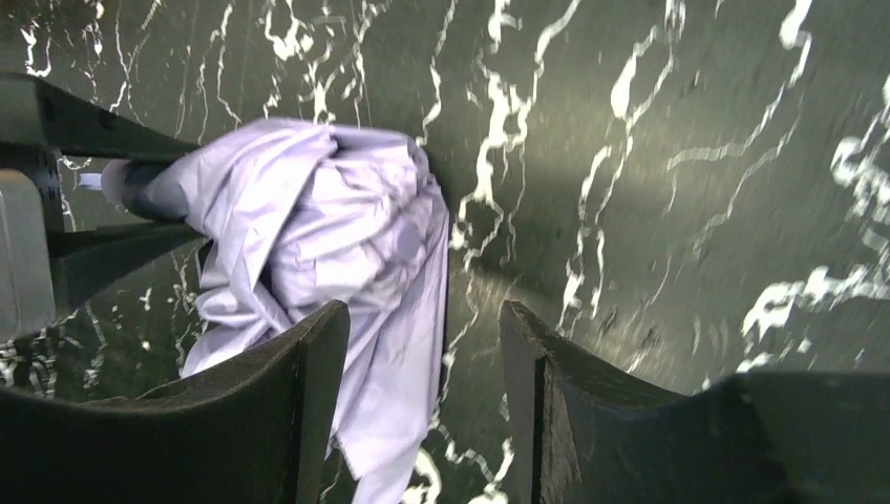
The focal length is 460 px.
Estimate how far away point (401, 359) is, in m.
0.246
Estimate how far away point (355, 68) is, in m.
0.246
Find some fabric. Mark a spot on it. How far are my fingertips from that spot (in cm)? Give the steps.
Where the fingertips would meet: pixel (421, 310), depth ~ 14.9 cm
Fabric: pixel (313, 202), depth ~ 18.8 cm
Ahead = object depth - fingertip depth = 18.8 - 14.9 = 3.9 cm
Right of the fingertips ~ -4.7 cm
Down from the fingertips ~ -4.0 cm
Total distance = sqrt(ahead**2 + right**2 + down**2) = sqrt(3.9**2 + (-4.7)**2 + (-4.0)**2) = 7.3 cm
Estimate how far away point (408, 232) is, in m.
0.201
